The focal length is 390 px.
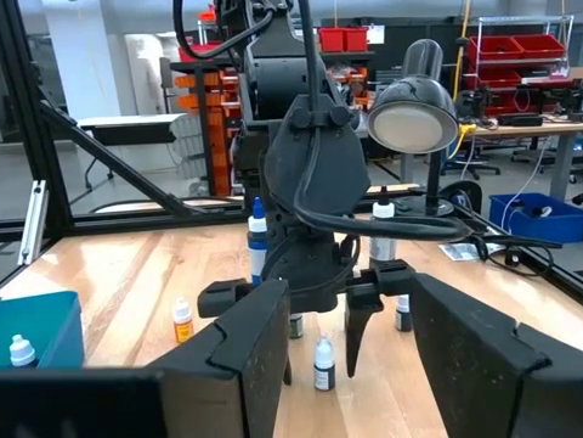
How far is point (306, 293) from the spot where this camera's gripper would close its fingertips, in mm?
165

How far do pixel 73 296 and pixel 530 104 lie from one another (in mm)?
3358

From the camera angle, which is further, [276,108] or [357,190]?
[276,108]

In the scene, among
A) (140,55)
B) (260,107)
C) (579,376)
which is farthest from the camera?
(140,55)

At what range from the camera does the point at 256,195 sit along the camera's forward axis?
0.737m

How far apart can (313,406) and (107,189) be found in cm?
354.1

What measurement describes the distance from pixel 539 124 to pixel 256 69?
8.240 feet

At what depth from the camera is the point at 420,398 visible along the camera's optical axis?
1.065 feet

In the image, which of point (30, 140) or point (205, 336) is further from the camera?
point (30, 140)

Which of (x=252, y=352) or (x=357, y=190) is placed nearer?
(x=252, y=352)

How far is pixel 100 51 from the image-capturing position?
12.613 ft

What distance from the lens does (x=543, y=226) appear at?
222.9 cm

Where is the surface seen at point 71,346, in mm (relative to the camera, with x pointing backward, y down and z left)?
(-360, 114, 197)

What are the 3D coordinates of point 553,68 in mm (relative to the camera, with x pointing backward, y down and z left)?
(-2966, -1186, -2067)

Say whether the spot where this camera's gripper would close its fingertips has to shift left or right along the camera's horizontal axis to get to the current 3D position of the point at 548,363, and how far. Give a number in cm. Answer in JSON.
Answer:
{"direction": "right", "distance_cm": 2.2}

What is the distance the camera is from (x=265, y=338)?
71 millimetres

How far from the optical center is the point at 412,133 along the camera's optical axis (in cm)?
54.6

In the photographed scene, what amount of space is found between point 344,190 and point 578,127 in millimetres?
2550

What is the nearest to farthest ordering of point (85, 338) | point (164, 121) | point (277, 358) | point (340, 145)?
point (277, 358) < point (340, 145) < point (85, 338) < point (164, 121)

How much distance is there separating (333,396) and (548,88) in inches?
129.76

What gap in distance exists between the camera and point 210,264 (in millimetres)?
604

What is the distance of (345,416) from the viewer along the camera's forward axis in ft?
1.028

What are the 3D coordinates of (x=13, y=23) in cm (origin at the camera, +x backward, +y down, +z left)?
(-63.6, -30.6, 43.4)

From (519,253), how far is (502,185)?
2.913m

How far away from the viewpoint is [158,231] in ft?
2.473

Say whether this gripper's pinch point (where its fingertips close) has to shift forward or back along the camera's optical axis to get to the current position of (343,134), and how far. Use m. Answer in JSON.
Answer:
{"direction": "forward", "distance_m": 0.142}

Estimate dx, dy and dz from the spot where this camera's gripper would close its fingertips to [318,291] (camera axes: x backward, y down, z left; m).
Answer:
(-0.161, 0.031, -0.002)
